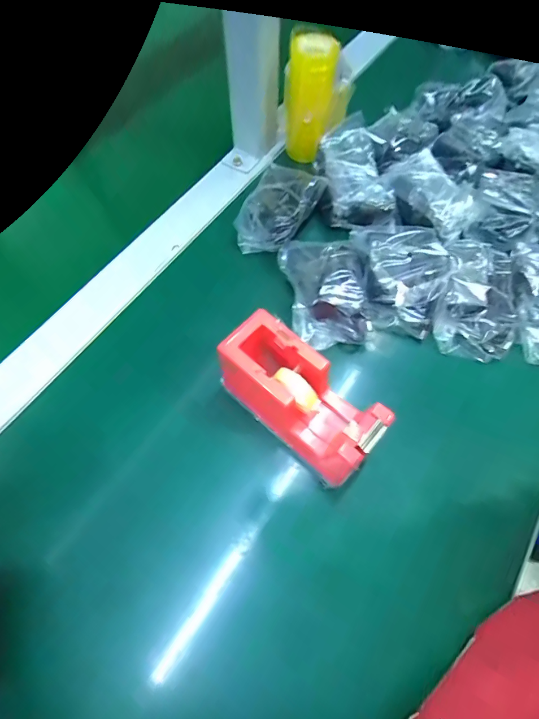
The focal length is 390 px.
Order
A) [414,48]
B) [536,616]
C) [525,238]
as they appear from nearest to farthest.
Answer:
[536,616], [525,238], [414,48]

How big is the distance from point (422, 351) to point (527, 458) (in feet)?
0.514

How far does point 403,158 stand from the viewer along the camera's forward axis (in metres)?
0.435

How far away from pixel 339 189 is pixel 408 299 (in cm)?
15.0

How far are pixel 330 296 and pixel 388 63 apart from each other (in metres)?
0.733

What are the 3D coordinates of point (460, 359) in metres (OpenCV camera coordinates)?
(0.177, 0.000, 0.357)

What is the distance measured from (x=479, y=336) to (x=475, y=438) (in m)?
0.122

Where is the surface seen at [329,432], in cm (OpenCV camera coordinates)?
(4.6, 5.6, 29.7)

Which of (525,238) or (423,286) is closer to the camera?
(423,286)

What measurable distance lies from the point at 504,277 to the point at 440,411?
14.5cm

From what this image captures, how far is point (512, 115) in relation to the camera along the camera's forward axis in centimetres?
43.5

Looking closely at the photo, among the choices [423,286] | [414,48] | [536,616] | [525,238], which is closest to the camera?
[536,616]

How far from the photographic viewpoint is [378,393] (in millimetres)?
433

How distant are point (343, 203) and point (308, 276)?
0.102 meters

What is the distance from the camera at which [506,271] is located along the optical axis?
1.176 ft

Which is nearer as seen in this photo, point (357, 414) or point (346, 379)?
point (357, 414)

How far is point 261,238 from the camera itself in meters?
0.393

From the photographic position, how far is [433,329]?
1.163 feet

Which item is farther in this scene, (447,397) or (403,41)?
(403,41)

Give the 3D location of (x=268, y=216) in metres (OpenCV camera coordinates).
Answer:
(-0.001, -0.143, 0.387)

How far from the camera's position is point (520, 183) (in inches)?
15.90

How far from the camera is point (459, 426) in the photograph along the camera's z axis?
16.00 inches

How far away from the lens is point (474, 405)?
0.384m
